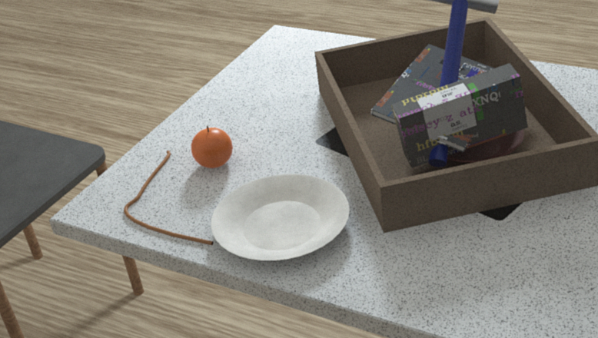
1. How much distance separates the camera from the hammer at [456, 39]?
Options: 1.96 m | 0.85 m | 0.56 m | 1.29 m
1.29 m
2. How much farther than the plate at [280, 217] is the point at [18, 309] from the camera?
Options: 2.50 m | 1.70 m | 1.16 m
1.16 m
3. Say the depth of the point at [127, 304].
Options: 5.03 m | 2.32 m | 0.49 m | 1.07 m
2.32 m
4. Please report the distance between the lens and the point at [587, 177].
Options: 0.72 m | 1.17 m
1.17 m
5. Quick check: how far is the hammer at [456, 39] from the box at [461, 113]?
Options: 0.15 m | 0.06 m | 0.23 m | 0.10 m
0.15 m
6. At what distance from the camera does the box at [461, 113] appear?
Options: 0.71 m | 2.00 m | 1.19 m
1.19 m
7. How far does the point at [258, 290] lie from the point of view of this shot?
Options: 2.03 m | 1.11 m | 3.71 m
1.11 m
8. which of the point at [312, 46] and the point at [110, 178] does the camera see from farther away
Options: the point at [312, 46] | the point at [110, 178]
the point at [312, 46]
